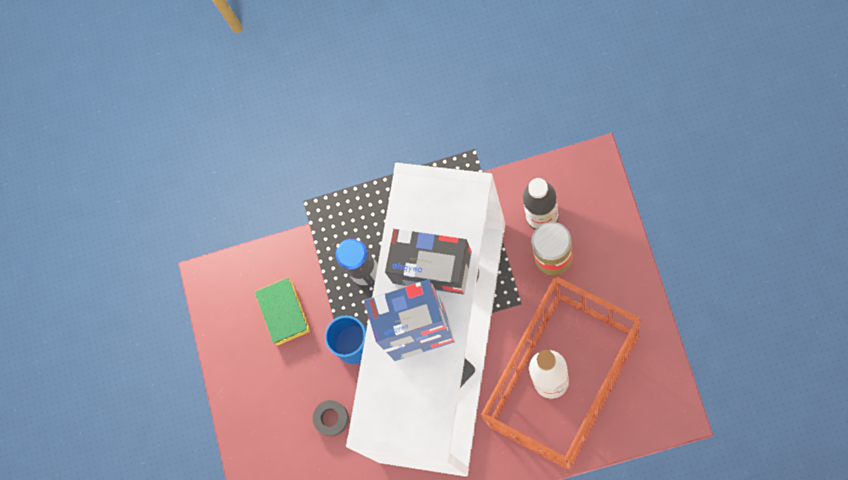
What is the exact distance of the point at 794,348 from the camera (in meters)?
2.82

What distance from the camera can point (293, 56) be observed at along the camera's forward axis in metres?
3.17

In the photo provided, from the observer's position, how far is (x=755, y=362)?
2824mm

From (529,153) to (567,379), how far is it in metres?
1.04

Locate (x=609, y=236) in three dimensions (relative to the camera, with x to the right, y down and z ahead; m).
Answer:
(0.327, -0.006, 2.198)

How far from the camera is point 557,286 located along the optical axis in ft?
6.86

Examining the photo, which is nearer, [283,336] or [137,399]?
[283,336]

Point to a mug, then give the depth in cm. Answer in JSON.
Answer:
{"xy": [346, 339], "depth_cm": 220.9}

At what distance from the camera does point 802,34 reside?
3.00 m

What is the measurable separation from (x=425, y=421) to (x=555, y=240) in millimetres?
412

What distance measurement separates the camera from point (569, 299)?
2169 mm

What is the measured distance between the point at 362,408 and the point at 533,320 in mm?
336

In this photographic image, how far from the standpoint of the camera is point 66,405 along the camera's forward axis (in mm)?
3017

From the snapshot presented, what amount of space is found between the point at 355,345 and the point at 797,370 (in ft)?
3.74

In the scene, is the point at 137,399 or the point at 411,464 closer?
the point at 411,464

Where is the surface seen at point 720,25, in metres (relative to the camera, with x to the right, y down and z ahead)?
(0.722, -0.522, 3.038)

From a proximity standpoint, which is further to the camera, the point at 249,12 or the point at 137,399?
the point at 249,12

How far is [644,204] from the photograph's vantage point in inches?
116.17
